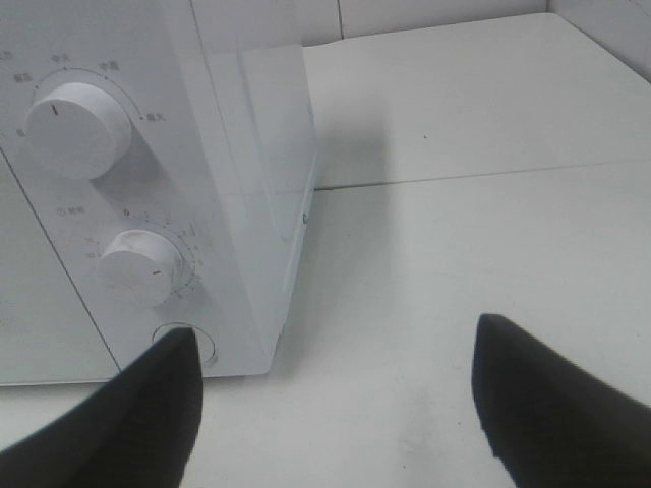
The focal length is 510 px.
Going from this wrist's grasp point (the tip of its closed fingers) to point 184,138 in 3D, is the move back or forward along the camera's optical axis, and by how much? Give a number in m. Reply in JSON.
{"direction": "forward", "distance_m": 0.101}

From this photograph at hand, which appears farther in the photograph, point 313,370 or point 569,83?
point 569,83

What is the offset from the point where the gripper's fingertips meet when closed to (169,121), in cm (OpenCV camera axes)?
(-6.7, -7.6, 9.7)

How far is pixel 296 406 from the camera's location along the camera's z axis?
30.2 centimetres

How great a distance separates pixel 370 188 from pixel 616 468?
0.459m

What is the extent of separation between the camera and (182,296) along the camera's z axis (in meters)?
0.271

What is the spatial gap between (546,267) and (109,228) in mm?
315

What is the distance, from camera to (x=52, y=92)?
208 mm

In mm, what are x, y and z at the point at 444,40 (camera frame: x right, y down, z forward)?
(224, -351, 969)

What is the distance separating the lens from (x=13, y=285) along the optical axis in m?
0.281

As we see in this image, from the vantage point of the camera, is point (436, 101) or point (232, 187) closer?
point (232, 187)

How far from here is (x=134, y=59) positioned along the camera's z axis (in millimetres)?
205

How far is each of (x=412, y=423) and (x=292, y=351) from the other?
0.092 metres

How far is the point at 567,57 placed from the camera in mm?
826

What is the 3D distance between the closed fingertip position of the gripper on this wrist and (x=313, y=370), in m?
0.213

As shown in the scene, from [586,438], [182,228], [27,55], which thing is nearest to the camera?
[586,438]

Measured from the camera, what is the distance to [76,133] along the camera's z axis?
0.678 feet

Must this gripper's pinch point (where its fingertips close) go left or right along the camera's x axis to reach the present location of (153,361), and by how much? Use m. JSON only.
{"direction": "left", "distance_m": 0.034}

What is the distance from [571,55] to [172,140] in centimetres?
80.5

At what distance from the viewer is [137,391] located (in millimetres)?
93

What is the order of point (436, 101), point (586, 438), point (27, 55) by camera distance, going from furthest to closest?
point (436, 101) → point (27, 55) → point (586, 438)

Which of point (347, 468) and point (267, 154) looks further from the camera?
point (267, 154)

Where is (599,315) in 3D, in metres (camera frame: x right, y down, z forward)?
(0.187, 0.062, 0.350)

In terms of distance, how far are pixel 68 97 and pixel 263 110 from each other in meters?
0.138

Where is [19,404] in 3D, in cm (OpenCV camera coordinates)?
(-18.9, 11.0, 31.7)

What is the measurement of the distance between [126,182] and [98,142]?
0.031 metres

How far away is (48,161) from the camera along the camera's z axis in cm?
21.6
